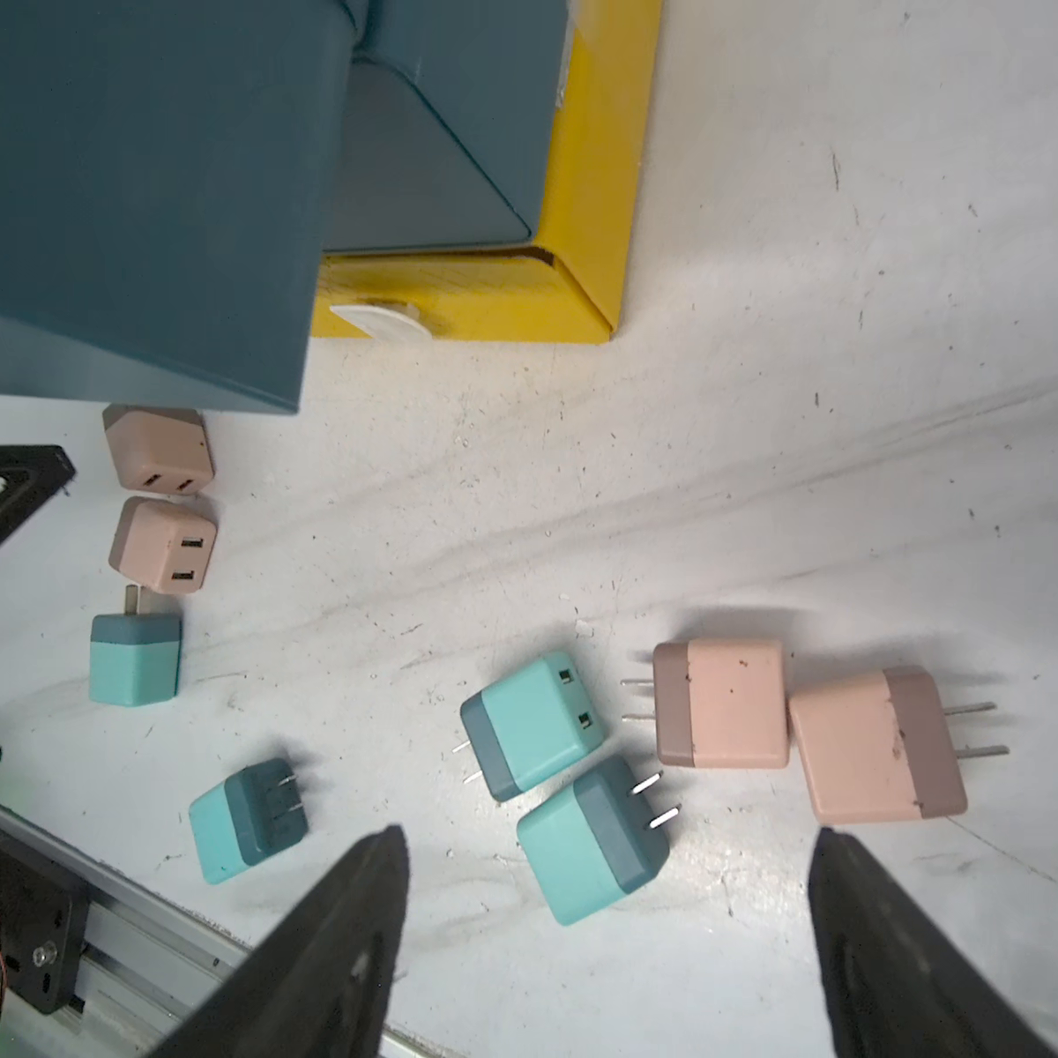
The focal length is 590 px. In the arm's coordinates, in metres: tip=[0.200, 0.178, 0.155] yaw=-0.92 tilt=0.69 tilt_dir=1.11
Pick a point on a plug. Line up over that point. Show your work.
Plug: at (879, 758)
Going straight down, the gripper lands at: (732, 737)
Error right in the image ≈ 0.047 m
Error up in the image ≈ -0.003 m
Image right, in the arm's axes = (cos(yaw), sin(yaw)) = (cos(-0.92), sin(-0.92)) = (0.606, -0.796)
Image up, in the arm's axes = (-sin(yaw), cos(yaw)) = (0.796, 0.606)
Move = error right × image right + error up × image up = 0.047 × (0.606, -0.796) + (-0.003) × (0.796, 0.606) = (0.026, -0.039) m
Goal = tip + move = (0.200, 0.178) + (0.026, -0.039) = (0.226, 0.139) m
Length of the move = √(0.026² + (-0.039)²) = 0.047 m
Lined up before the move (within 0.02 m)? 0.047 ≥ 0.02, so no
